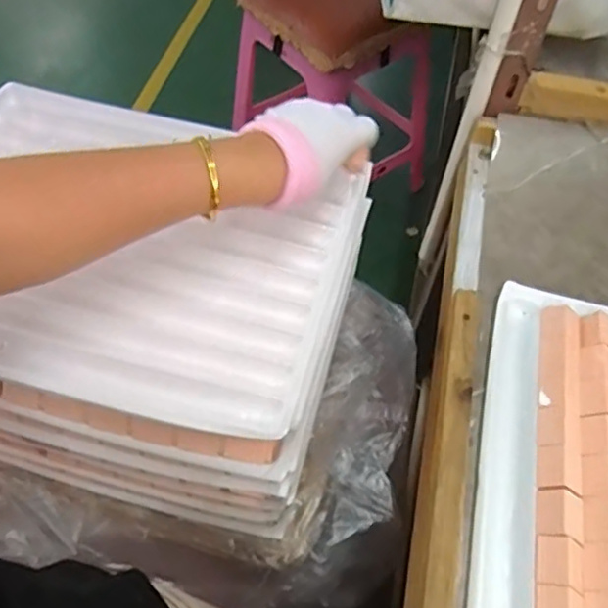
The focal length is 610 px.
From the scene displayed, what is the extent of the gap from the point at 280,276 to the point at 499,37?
0.32 meters

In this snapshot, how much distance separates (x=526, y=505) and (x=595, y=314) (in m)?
0.17

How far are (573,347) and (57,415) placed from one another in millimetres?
413

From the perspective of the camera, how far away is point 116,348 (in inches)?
18.34

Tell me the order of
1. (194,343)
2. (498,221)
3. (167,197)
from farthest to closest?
(498,221)
(194,343)
(167,197)

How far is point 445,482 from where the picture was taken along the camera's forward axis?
1.398ft

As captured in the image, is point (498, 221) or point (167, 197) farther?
point (498, 221)

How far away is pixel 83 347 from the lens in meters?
0.46

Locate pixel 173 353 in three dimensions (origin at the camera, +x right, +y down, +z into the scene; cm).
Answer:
(-10.0, 3.8, 46.7)

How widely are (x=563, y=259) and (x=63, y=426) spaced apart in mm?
464

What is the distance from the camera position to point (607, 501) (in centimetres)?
42.3

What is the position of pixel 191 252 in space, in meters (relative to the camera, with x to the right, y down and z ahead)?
(-0.095, -0.044, 0.515)

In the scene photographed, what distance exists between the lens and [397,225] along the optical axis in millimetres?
1428

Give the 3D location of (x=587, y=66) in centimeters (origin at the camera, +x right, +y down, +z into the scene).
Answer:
(32.3, -27.1, 69.4)

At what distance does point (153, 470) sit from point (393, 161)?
101.1 cm

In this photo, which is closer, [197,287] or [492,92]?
[197,287]

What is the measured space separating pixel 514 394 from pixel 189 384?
0.25 metres

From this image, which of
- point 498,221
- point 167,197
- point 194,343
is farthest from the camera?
point 498,221

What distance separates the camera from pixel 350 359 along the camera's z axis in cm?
71.5

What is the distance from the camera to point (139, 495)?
1.999 ft

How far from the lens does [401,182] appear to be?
1396mm

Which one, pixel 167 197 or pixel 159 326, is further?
pixel 159 326

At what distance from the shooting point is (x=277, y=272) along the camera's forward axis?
0.51 metres
